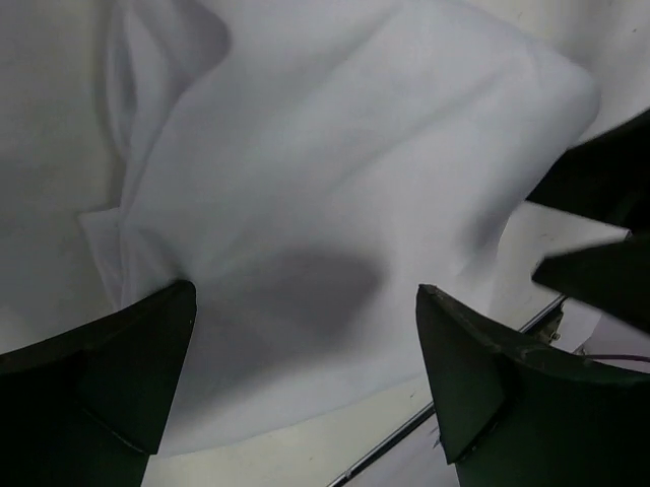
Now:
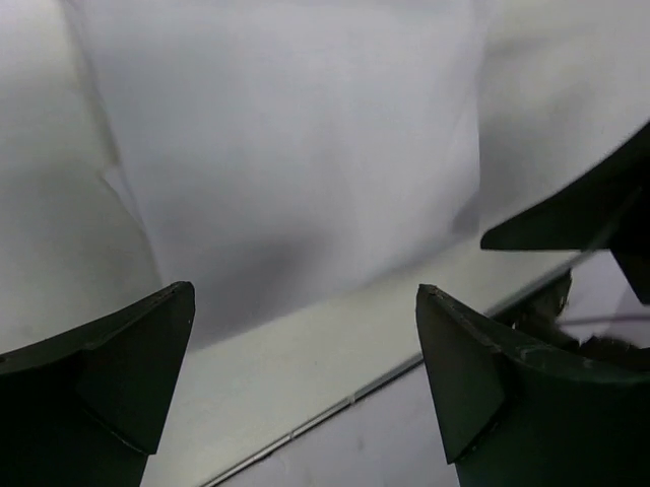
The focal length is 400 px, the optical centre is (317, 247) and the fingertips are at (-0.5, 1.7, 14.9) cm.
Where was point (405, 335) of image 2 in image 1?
[400, 408]
